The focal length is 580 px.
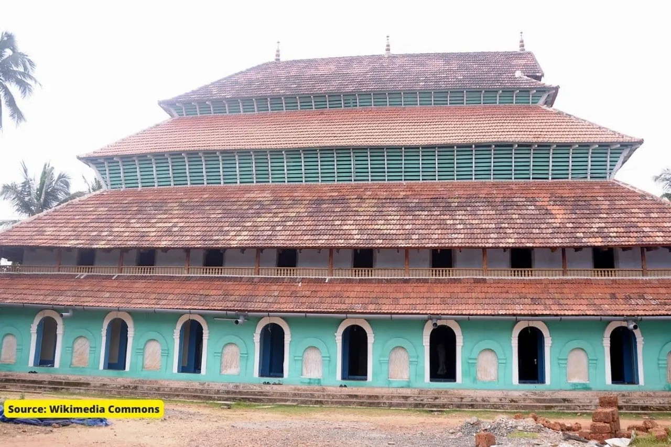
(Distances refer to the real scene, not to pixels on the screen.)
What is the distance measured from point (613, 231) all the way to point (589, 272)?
124cm

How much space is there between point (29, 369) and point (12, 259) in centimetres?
424

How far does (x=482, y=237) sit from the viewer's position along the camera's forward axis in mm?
15484

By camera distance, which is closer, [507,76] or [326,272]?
[326,272]

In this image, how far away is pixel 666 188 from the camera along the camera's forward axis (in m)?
33.4

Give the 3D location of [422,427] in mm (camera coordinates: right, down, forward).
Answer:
(1742, 4104, 11711)

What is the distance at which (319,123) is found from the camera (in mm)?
20547

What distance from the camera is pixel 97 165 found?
20.4 meters

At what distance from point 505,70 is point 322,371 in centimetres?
1317

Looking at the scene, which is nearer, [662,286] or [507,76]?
[662,286]

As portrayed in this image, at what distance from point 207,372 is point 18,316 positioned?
20.4 ft

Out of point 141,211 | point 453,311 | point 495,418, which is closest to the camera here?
point 495,418

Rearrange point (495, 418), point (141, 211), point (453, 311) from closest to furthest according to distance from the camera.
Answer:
1. point (495, 418)
2. point (453, 311)
3. point (141, 211)

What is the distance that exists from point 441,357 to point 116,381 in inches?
362

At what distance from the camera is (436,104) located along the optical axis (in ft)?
69.5

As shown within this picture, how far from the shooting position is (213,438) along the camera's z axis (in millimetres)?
10102

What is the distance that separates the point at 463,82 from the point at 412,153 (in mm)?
4248

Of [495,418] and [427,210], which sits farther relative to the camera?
[427,210]

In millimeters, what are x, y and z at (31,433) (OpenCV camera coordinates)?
(-5037, 3485, 9672)

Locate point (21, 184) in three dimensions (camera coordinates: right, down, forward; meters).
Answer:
(-18.45, -2.31, 34.31)

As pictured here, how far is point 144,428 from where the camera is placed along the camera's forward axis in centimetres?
1084

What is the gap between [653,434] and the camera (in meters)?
10.1

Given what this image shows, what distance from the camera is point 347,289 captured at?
618 inches
